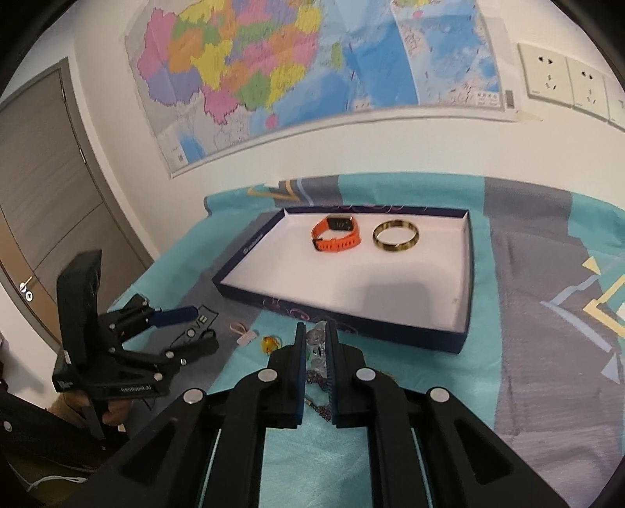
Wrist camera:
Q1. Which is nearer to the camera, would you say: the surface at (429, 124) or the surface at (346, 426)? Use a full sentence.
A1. Of the surface at (429, 124) and the surface at (346, 426), nearest the camera position is the surface at (346, 426).

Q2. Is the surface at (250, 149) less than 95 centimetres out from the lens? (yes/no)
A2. yes

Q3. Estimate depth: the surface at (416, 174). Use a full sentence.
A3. The range from the camera to the surface at (416, 174) is 34.1 centimetres.

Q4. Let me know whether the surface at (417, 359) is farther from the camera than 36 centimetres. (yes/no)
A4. no

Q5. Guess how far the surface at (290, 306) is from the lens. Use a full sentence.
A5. From where the picture was taken, the surface at (290, 306) is about 23.6 centimetres away.

